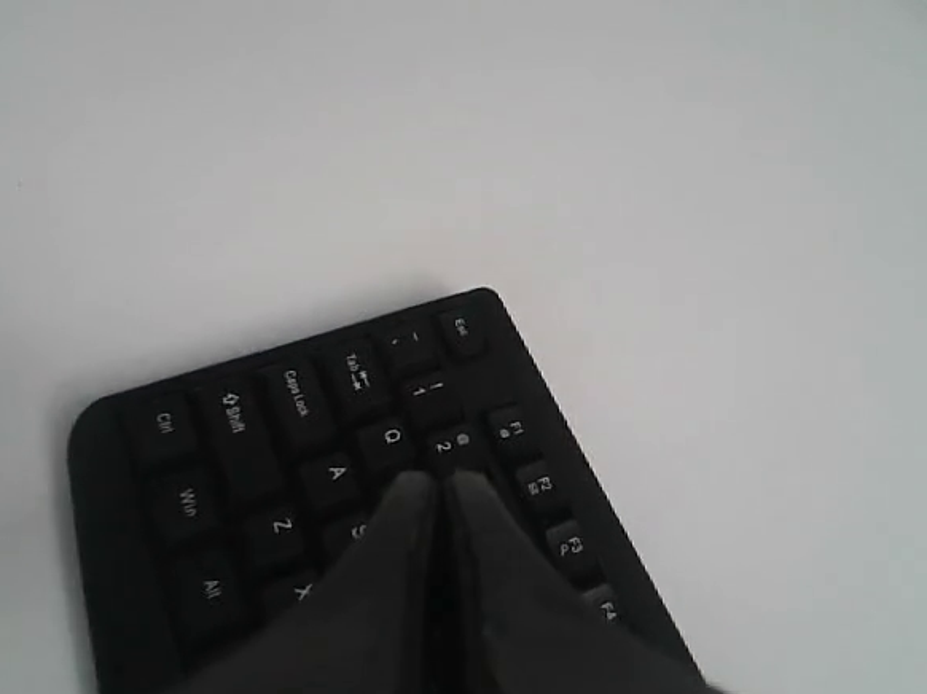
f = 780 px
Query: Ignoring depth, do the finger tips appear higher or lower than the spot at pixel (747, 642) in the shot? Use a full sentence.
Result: The finger tips are higher in the shot.
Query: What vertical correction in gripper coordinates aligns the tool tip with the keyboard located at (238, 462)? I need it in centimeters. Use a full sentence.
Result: The up/down offset of the keyboard located at (238, 462) from the tool axis, in the gripper frame, is 3.2 cm down.
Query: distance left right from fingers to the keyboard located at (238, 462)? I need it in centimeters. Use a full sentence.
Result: For the fingers to line up with the keyboard located at (238, 462), the hand should shift 5.3 cm left.
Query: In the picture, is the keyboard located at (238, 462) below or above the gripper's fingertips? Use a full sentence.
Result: The keyboard located at (238, 462) appears above the gripper's fingertips in the picture.
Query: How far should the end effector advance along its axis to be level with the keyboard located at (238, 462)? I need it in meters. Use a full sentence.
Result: Moving straight along its axis, the tool tip reaches the level of the keyboard located at (238, 462) after 0.094 m.
